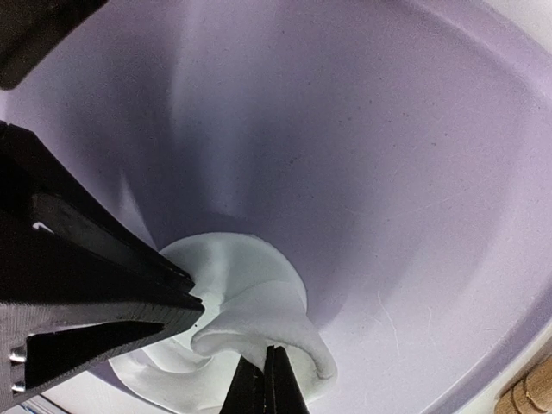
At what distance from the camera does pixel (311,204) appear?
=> 9.2 centimetres
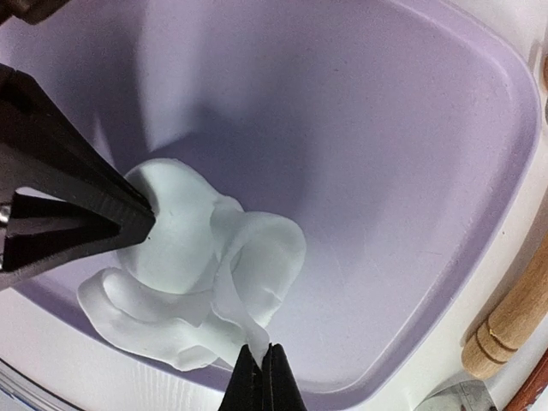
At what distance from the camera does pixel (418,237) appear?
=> 12.0 centimetres
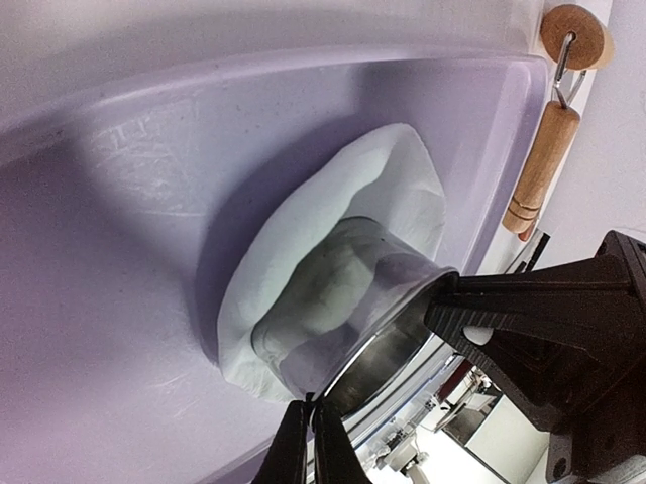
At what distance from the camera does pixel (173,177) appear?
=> 6.3 centimetres
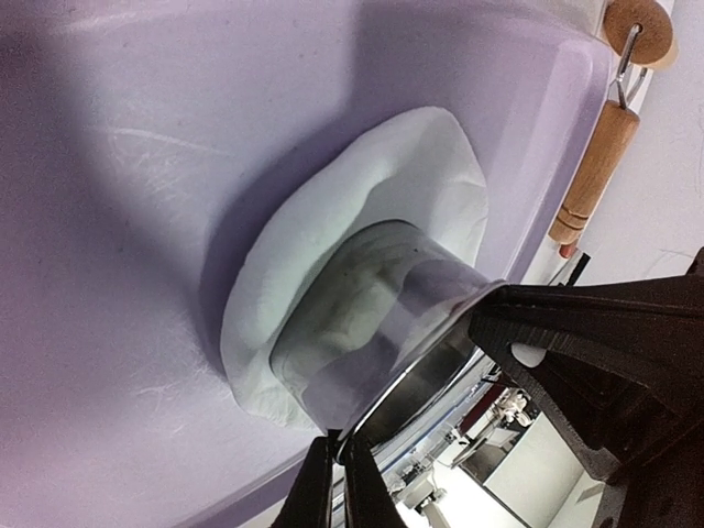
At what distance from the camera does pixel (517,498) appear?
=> 323.7 centimetres
